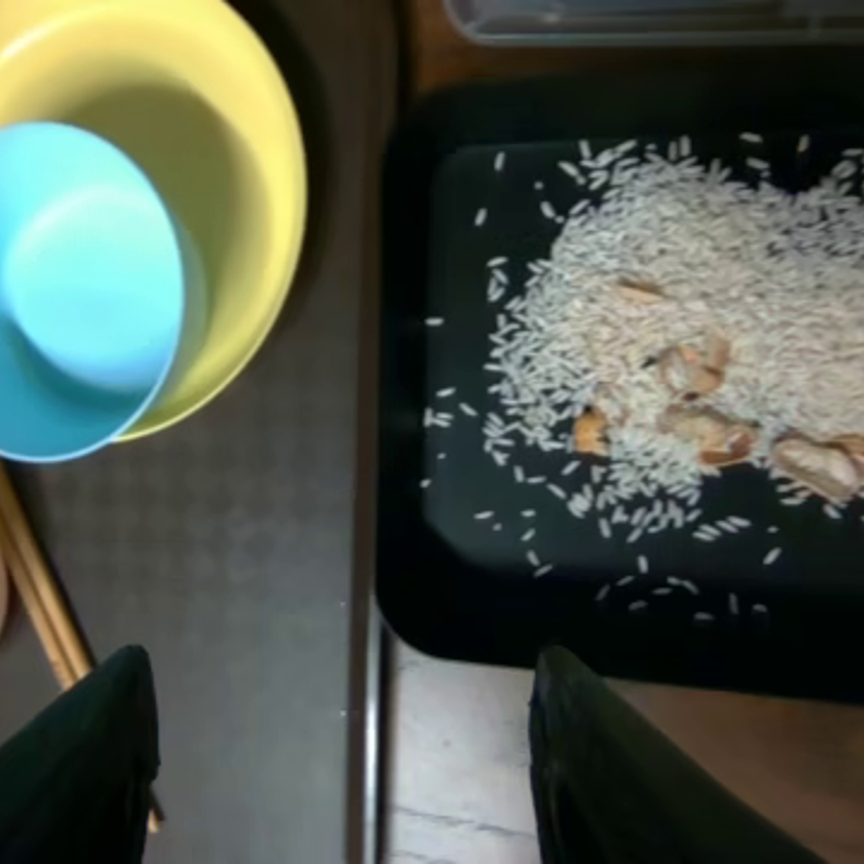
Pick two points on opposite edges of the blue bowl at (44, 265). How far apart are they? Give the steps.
Actual size ≈ 12.1 cm
Opposite edges: (8, 457), (74, 128)
Size in the image = √((74 - 8)² + (457 - 128)²) = 336 px
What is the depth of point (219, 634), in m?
0.320
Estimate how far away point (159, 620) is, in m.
0.327
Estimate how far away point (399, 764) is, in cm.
30.6
